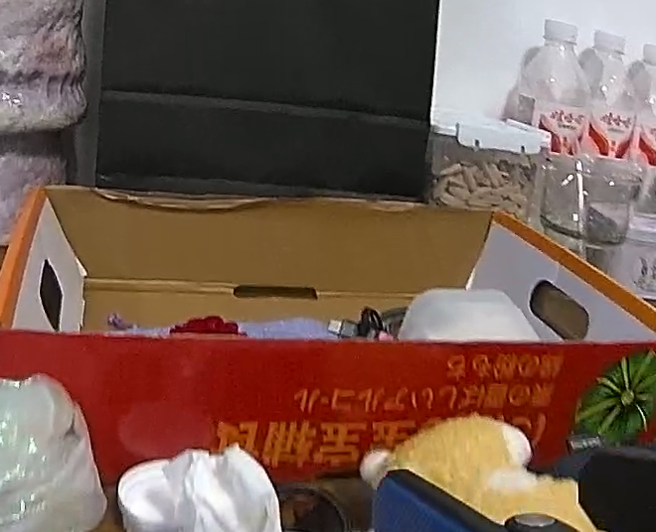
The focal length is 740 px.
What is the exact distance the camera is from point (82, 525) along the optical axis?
0.760 feet

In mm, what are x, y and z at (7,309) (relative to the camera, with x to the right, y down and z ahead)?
(-126, 17, 273)

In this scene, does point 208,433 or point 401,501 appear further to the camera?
point 208,433

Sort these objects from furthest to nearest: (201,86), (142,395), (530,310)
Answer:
(201,86) > (530,310) > (142,395)

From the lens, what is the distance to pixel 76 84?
0.552 metres

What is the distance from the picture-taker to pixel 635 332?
1.278 feet

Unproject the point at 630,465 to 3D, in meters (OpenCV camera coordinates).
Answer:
(0.067, 0.040, 0.146)

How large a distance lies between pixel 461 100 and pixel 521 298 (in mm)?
273

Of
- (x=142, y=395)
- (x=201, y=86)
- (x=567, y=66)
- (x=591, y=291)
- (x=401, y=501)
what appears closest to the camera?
(x=401, y=501)

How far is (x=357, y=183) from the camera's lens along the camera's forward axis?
59.1 centimetres

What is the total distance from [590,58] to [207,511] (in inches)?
25.34

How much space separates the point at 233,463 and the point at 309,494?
0.093 m

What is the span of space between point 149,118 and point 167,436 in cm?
32.4

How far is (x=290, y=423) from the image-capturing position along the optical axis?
0.968 ft

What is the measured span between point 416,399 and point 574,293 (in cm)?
19.1

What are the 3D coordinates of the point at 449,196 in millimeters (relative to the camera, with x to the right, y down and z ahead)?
(103, -58, 614)

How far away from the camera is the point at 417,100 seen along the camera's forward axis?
57.4 centimetres

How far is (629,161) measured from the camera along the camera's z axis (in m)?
0.704

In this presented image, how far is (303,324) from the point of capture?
459mm

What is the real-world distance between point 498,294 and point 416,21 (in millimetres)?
256

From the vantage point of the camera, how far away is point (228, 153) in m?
0.566

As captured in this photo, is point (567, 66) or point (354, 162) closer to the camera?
point (354, 162)
